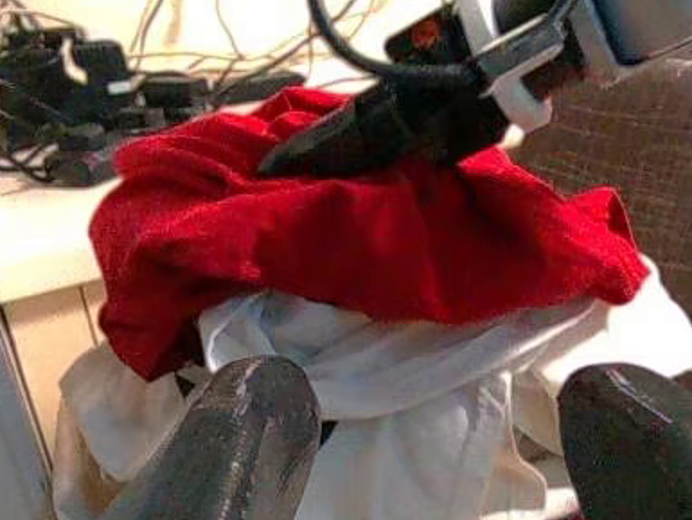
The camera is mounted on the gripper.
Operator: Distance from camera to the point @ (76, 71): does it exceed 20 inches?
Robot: Yes.
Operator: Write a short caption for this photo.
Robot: Robot grippers at a pile of cloth
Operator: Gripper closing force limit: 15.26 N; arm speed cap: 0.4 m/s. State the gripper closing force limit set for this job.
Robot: 15.26 N
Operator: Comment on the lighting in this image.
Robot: Bright and harsh, with overexposed areas
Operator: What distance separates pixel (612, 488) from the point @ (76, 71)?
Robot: That's roughly 38.5 inches.
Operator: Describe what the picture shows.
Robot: A dark gripper presses into a crumpled red cloth lying on top of white fabric, with two dark gripper fingers in the foreground and tangled cables and black adapters behind.
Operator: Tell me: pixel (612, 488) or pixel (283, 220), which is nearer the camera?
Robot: Pixel (612, 488) is closest.
